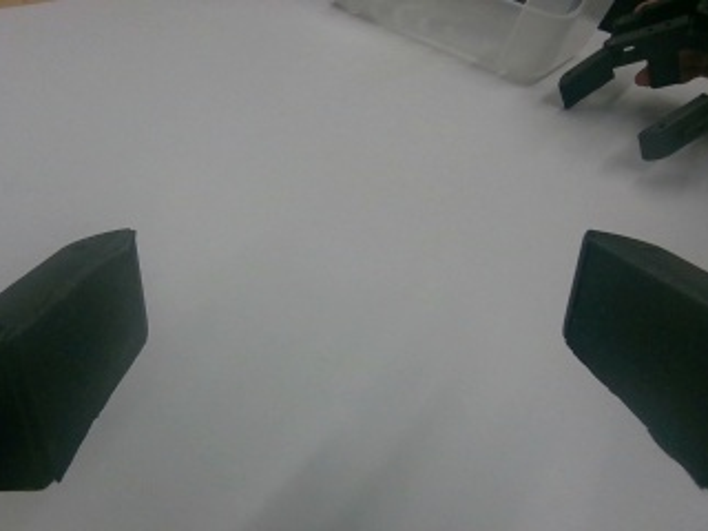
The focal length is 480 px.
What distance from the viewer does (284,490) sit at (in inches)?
5.37

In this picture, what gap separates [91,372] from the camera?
72 millimetres

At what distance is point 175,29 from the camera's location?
363 millimetres

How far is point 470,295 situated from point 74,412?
16.7 cm

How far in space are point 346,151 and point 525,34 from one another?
0.192m

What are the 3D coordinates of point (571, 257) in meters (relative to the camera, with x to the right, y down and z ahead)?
(0.105, -0.004, 0.239)

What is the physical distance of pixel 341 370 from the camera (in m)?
0.169

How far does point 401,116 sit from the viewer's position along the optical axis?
1.047 ft

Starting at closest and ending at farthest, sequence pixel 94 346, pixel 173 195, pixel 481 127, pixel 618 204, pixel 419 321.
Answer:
pixel 94 346 < pixel 419 321 < pixel 173 195 < pixel 618 204 < pixel 481 127

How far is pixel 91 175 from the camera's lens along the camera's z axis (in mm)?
221

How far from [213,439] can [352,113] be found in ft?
0.749

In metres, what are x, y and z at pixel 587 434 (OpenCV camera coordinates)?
(0.080, 0.058, 0.169)

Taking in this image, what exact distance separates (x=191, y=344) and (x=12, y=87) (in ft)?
0.715

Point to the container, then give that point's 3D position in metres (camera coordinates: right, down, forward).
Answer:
(476,29), at (0.096, -0.186, 0.383)

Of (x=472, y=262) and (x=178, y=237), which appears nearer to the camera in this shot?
(x=178, y=237)

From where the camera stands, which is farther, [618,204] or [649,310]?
[618,204]

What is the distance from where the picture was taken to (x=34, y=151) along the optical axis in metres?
0.227

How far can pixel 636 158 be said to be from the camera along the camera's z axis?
33.1 centimetres
